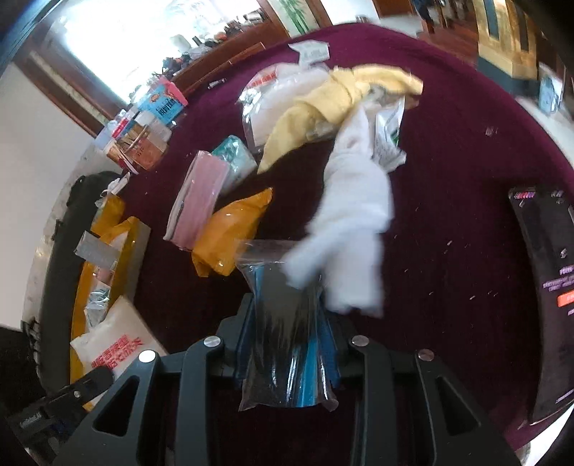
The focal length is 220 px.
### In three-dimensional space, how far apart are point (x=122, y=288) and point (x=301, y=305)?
23.9 centimeters

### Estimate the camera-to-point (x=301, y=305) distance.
11.0 centimeters

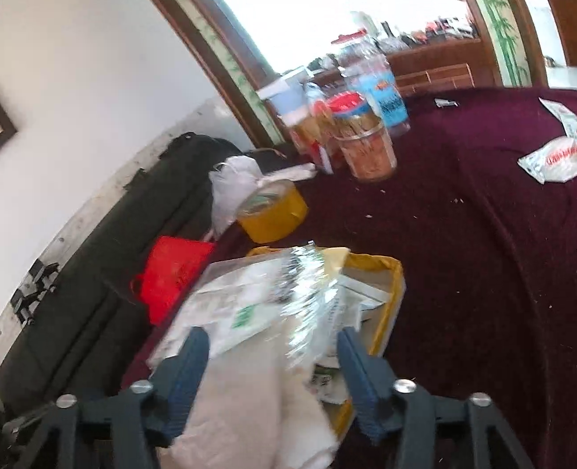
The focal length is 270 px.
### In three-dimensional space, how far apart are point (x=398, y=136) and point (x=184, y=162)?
115.1 centimeters

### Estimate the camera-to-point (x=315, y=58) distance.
123.2 centimeters

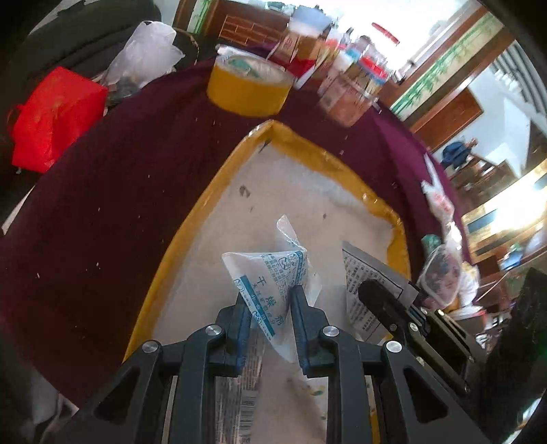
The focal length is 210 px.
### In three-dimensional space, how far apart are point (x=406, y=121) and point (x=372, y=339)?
149.3 centimeters

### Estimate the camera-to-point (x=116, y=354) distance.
8.8 centimeters

